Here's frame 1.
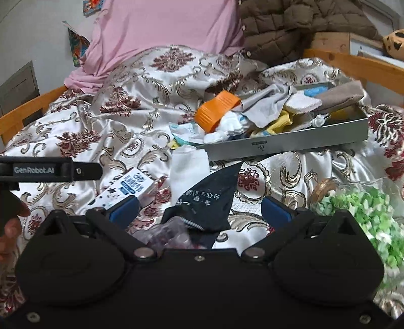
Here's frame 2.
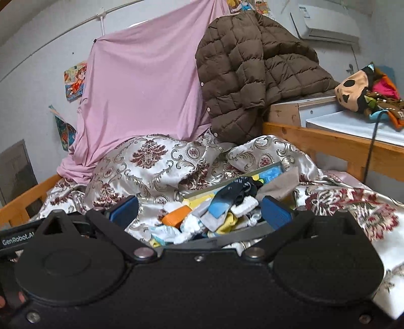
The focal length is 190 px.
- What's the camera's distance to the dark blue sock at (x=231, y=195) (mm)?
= 417
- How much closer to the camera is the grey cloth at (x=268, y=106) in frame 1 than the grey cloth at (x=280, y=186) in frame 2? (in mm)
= 108
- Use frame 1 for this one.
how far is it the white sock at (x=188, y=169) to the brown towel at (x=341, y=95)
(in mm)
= 290
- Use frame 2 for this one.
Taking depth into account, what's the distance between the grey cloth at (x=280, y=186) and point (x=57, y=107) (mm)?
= 1545
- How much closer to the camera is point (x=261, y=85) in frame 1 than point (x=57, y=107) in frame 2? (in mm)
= 472
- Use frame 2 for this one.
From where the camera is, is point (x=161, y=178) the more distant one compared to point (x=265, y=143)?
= yes
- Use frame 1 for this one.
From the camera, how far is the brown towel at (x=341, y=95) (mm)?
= 237
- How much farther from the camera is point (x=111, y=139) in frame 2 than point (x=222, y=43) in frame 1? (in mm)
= 162
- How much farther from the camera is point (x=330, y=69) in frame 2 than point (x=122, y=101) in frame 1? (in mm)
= 746
